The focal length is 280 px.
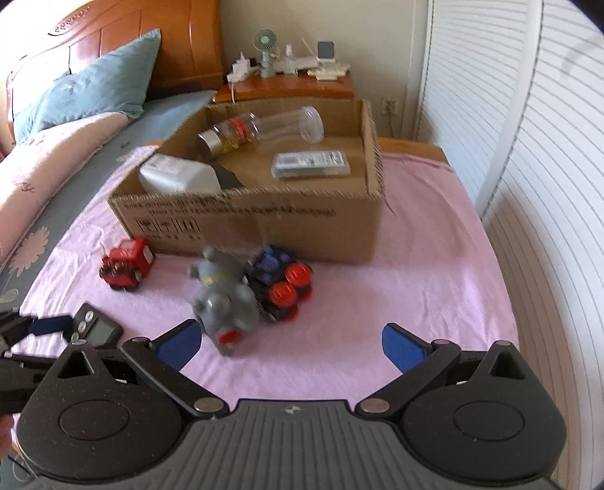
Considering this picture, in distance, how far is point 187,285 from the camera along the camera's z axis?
24.8 centimetres

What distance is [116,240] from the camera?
29.7 centimetres

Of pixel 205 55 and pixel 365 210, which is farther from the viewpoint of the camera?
pixel 205 55

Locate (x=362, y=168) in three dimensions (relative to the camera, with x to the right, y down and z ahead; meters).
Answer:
(0.083, -0.106, 0.314)

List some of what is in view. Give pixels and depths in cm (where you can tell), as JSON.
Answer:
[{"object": "nightstand", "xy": [286, 84], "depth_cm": 82.7}, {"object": "white bottle", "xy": [177, 175], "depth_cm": 23.4}, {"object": "remote", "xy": [96, 327], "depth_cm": 21.2}, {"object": "box", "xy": [264, 222], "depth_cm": 22.1}, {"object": "blue pillow", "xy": [90, 91], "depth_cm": 72.3}, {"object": "clear bottle", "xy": [264, 126]}]

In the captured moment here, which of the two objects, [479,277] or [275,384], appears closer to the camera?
[275,384]

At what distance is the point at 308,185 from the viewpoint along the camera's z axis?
0.298m

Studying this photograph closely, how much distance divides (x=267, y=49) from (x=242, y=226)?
978 mm

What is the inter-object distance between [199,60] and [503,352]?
1210 mm

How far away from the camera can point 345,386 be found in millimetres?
181

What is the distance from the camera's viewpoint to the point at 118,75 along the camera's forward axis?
0.728 m

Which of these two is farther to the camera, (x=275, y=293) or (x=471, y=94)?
(x=471, y=94)

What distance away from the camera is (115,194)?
234 millimetres

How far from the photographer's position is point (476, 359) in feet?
0.238

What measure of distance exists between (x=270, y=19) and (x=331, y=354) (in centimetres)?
125.6

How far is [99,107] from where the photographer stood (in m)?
0.744

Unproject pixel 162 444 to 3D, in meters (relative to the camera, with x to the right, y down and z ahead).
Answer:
(-0.023, 0.034, 0.039)

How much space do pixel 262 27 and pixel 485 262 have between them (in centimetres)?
121.2
